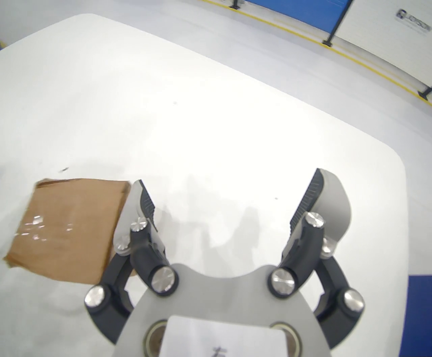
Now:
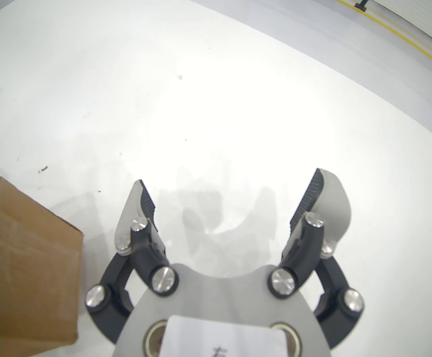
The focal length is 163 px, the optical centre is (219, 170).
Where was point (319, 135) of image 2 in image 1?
[280, 143]
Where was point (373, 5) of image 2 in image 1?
[338, 41]
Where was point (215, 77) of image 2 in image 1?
[201, 103]
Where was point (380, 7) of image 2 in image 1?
[344, 42]
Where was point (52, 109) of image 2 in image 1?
[71, 124]
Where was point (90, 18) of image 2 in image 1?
[100, 56]
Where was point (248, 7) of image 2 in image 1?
[230, 47]
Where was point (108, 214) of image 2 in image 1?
hidden
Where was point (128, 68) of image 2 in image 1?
[133, 96]
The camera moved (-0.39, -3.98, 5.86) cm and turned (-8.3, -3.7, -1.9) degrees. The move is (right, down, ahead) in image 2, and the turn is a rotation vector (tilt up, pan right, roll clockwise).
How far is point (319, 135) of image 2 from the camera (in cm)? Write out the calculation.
Same point in image 1: (280, 143)
Lens distortion: small
Corrected for the turn = (280, 143) rotated by (8.3, 3.7, 1.9) degrees = (296, 119)
Disparity in x = 296 − 319 = -23 px
Pixels from centre = 296 − 219 = 77 px
Depth = (focal length × move right − pixels from centre × move ahead) ÷ disparity = (163 × (-0.39) − 77 × 5.86) ÷ (-23) = (-63.57 − 451.22) ÷ (-23) = -514.79 ÷ (-23) = 22.4 cm
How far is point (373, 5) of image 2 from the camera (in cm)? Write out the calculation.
Same point in image 1: (338, 41)
Lens distortion: too large to triangulate
Depth by eye ≈ 172.4 cm
